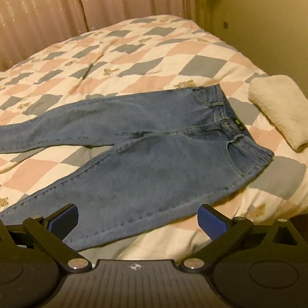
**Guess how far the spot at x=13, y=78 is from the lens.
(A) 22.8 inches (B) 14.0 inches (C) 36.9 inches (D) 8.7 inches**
(C) 36.9 inches

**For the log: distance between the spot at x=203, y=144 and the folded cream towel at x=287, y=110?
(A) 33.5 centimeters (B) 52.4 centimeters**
(A) 33.5 centimeters

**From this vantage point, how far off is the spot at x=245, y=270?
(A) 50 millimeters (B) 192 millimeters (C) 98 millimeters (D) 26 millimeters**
(A) 50 millimeters

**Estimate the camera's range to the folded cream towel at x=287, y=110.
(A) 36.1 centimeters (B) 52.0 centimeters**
(B) 52.0 centimeters

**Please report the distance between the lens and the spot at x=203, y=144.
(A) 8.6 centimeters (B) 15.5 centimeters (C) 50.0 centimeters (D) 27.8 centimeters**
(C) 50.0 centimeters

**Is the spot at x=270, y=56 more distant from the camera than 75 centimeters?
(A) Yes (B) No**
(A) Yes

